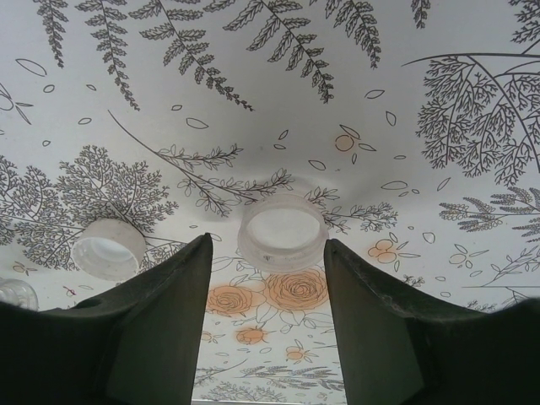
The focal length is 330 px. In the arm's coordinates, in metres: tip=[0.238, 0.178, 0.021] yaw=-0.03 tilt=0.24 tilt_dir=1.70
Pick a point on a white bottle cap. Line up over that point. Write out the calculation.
White bottle cap: pixel (110, 249)
Spot straight below the gripper: (268, 229)
Gap right in the picture ≈ -0.079 m
Gap up in the picture ≈ -0.011 m
Picture right, in the arm's axes = (cos(yaw), sin(yaw)) = (cos(-0.03), sin(-0.03)) = (1.000, -0.030)
Picture up, in the arm's axes = (-sin(yaw), cos(yaw)) = (0.030, 1.000)
Move = gap right × picture right + gap up × picture up = -0.079 × (1.000, -0.030) + (-0.011) × (0.030, 1.000) = (-0.079, -0.009) m
New position = tip + move = (0.238, 0.178) + (-0.079, -0.009) = (0.159, 0.169) m
Distance to move = √((-0.079)² + (-0.009)²) = 0.080 m
Lined up before moving (within 0.02 m)? 0.080 ≥ 0.02, so no
